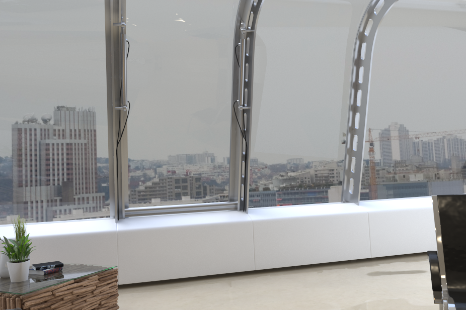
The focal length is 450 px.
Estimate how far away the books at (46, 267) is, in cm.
375.8
